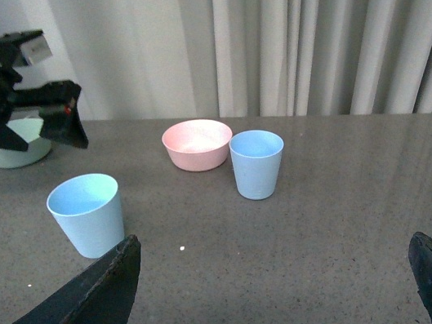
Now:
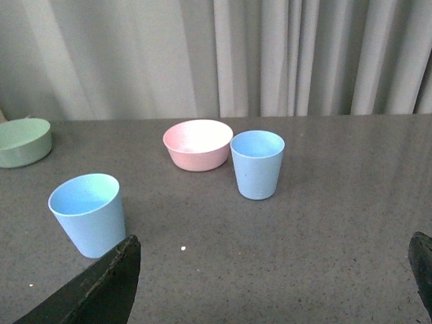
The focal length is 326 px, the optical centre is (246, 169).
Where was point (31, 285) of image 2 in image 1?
[30, 285]
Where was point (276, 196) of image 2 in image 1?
[275, 196]
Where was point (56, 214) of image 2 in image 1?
[55, 214]
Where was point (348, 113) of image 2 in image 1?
[347, 112]
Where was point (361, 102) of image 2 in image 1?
[360, 101]
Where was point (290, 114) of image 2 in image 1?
[289, 114]
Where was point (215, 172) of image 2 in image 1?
[214, 172]
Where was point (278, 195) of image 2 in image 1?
[277, 195]
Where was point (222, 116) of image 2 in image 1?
[221, 116]
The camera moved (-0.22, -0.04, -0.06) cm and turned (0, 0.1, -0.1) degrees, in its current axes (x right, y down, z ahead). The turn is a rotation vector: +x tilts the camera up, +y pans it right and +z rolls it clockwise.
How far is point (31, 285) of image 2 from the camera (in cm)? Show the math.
In image 1: (30, 285)
Lens distortion: small
With the camera's turn undone = (30, 285) rotated by (0, -0.1, 0.1) degrees = (29, 285)
Parallax in x = 29 - 31 = -2 px, too small to triangulate
Depth ~ 36.2 cm
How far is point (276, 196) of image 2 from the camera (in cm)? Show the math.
In image 1: (275, 196)
Lens distortion: small
With the camera's turn undone = (275, 196) rotated by (0, -0.1, 0.1) degrees = (274, 196)
Parallax in x = 274 - 276 = -2 px, too small to triangulate
Depth ~ 49.3 cm
